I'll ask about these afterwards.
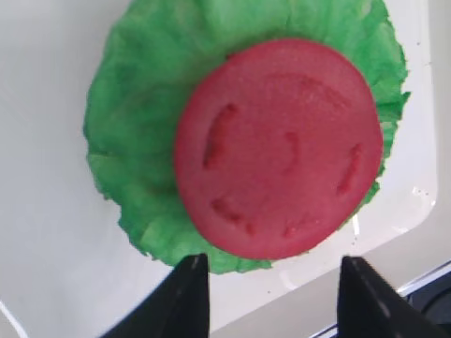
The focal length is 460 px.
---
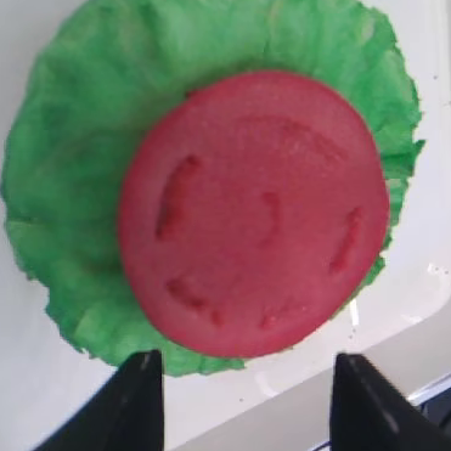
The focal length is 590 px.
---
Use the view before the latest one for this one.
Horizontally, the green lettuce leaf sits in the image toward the left.
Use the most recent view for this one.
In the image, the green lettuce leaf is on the left.
